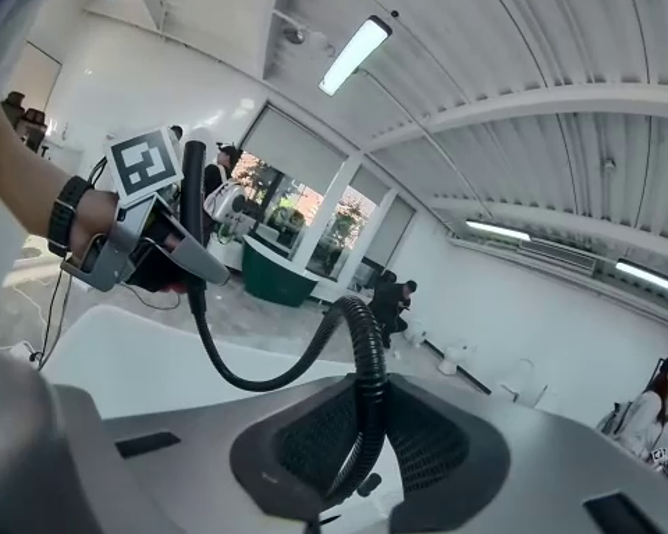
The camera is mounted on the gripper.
I want the one farther from the camera, the spot at 465,91 or the spot at 329,241. Answer in a sentence. Measured from the camera, the farther of the spot at 465,91 and the spot at 329,241 is the spot at 329,241.
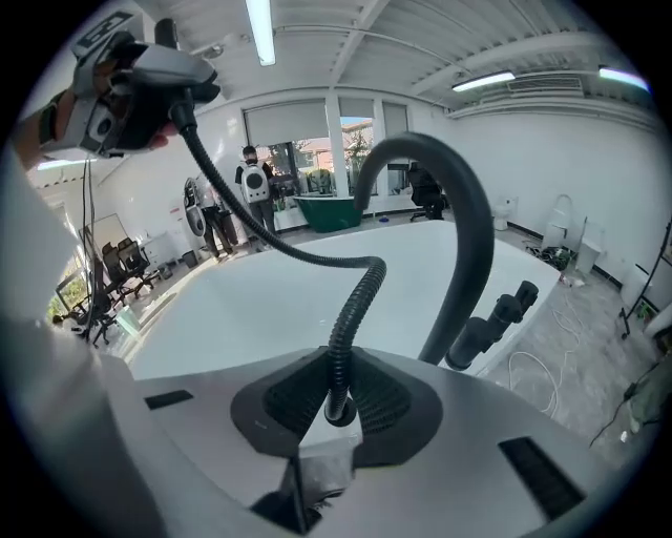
I want the one farther from the camera, the spot at 293,144 or the spot at 271,329. Answer in a sentence. Measured from the camera, the farther of the spot at 293,144 and the spot at 271,329 is the spot at 293,144.
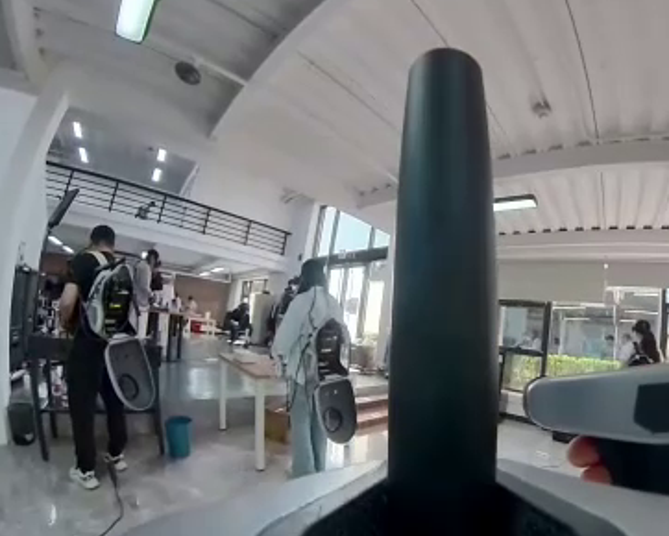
I want the one farther from the camera, the spot at 372,294 or the spot at 398,97. Answer in a sentence. Measured from the camera, the farther of the spot at 372,294 and the spot at 398,97 is the spot at 372,294.
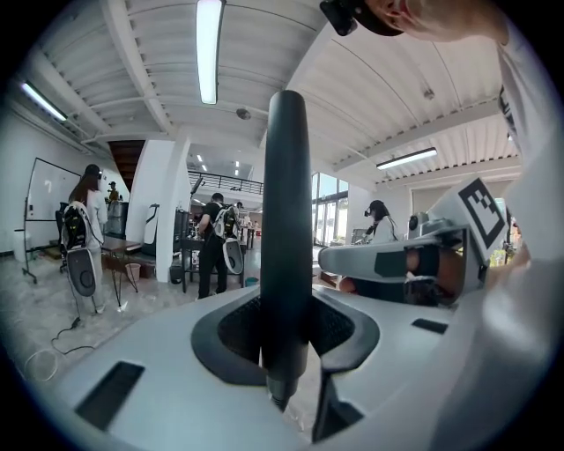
I want the one farther from the camera, the spot at 166,284 or the spot at 401,207. Answer in a sentence. Measured from the camera, the farther of the spot at 166,284 and the spot at 401,207 is the spot at 401,207.
